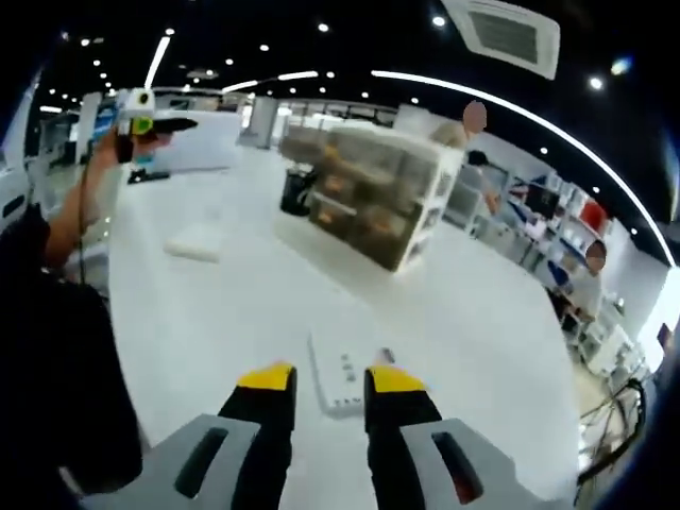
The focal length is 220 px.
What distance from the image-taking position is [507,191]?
337.6 cm

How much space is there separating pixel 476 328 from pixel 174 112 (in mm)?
1018

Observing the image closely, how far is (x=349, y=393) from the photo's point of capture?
174mm

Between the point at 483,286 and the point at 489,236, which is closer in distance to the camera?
the point at 483,286

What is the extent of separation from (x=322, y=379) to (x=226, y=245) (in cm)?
25.6

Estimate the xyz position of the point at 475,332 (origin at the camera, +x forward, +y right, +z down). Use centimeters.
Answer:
(30.1, 22.7, 11.1)

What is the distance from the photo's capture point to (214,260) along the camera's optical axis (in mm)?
291

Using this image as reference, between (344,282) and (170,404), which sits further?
(344,282)

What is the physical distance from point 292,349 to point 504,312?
44.0 cm

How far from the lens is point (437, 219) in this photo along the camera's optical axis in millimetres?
429

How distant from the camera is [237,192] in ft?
1.85

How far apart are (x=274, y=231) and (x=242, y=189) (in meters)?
0.28

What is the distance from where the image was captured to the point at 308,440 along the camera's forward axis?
13.3cm

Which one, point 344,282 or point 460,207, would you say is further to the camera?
point 460,207

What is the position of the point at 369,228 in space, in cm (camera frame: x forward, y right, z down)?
(38.9, 6.1, -6.0)

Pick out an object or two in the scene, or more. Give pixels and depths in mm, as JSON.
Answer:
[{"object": "pen cup", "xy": [298, 188], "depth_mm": 496}, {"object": "desk", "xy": [478, 319], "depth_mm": 333}]

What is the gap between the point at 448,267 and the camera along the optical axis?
1.619 feet

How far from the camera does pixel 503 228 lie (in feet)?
6.54
